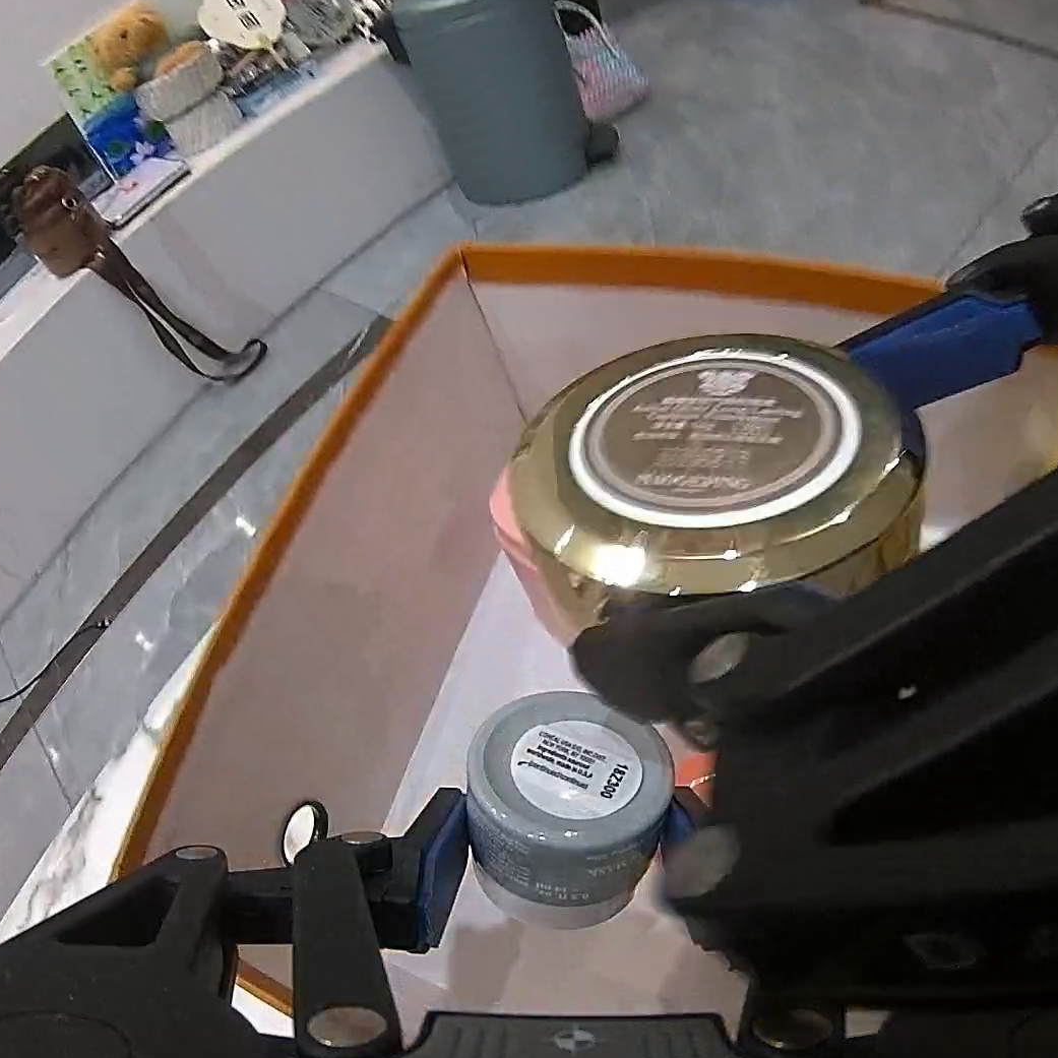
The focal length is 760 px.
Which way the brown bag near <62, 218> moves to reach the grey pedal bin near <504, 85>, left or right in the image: right.
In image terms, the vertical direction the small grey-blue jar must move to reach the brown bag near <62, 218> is up.
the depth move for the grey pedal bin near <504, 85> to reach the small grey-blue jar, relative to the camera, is closer
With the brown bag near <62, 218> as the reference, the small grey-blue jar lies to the right in the picture.
